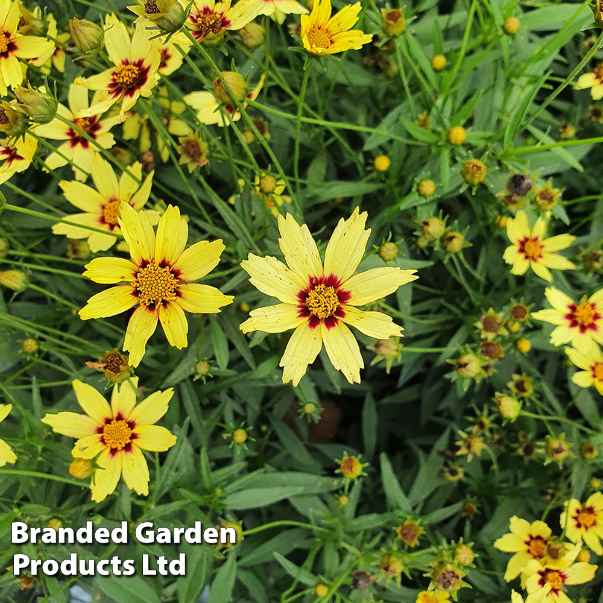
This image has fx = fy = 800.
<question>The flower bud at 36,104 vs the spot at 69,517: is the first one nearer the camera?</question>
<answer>Yep.</answer>
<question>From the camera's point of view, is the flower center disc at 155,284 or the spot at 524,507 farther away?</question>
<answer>The spot at 524,507.</answer>
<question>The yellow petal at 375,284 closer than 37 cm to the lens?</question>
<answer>Yep.</answer>
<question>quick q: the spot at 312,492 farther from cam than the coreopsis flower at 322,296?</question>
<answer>Yep.</answer>
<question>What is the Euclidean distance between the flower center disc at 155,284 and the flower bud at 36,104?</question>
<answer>5.9 cm.</answer>
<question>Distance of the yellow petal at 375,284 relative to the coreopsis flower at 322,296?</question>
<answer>1.6 cm.</answer>
